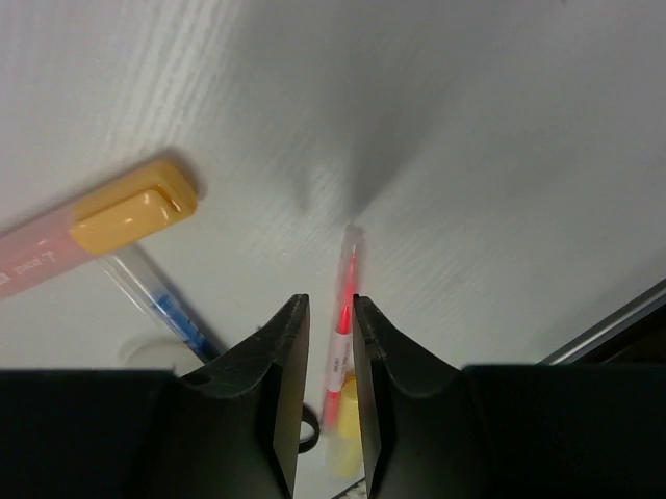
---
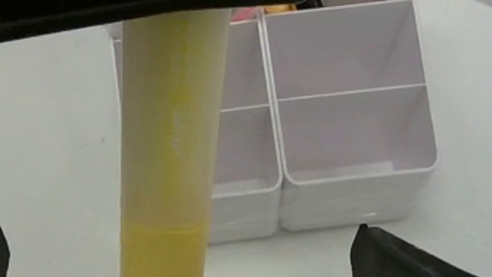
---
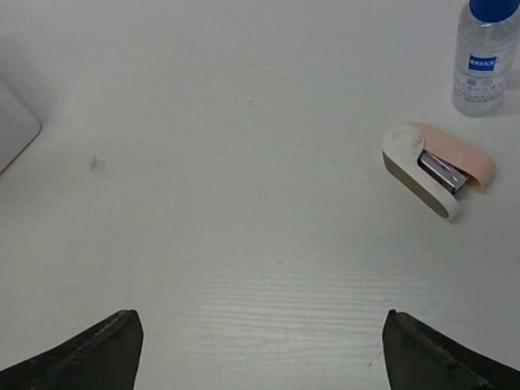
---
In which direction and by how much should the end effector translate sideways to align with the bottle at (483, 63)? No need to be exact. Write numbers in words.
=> twelve centimetres to the right
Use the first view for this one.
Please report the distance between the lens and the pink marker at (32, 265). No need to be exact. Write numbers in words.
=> seventeen centimetres
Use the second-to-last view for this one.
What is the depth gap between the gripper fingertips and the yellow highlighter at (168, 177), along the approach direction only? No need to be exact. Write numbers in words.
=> one centimetre
